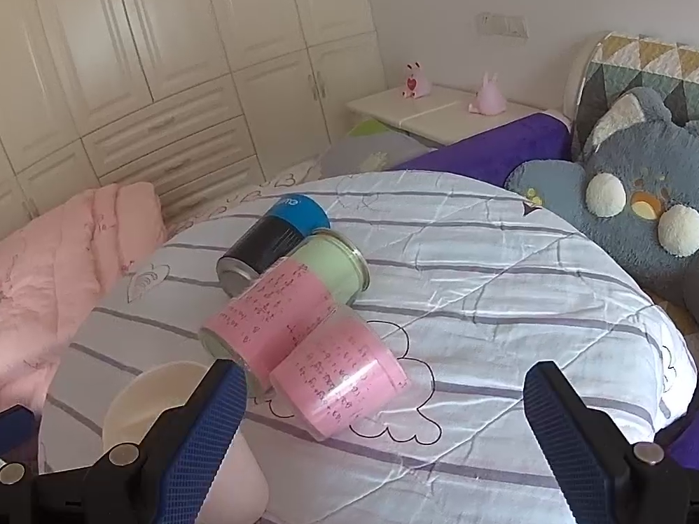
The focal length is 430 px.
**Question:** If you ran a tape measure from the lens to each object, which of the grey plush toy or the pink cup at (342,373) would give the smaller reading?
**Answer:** the pink cup

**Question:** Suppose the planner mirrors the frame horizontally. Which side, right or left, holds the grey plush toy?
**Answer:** left

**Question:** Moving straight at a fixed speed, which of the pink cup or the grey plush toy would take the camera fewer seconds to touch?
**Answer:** the pink cup

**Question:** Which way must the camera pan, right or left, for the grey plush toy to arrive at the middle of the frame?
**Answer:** right

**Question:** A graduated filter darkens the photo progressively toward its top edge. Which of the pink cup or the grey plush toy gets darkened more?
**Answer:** the grey plush toy

